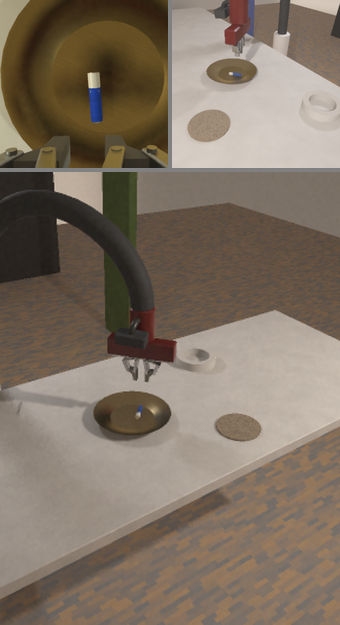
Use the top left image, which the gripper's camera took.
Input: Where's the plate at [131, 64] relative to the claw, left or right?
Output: right
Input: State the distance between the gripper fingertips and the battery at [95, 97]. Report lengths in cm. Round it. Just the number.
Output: 8
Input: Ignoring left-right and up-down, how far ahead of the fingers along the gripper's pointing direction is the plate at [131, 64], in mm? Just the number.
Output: 86
